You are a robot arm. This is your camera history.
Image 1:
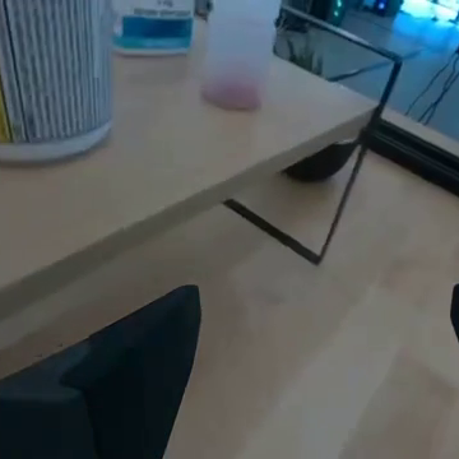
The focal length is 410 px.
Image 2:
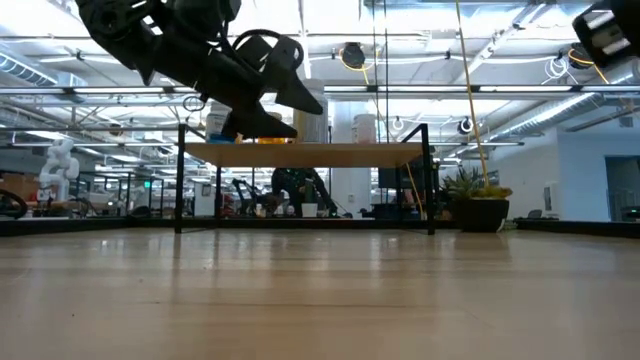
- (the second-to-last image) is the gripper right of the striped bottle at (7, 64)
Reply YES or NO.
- YES
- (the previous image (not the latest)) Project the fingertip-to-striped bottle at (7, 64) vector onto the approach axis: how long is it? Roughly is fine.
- About 26mm.
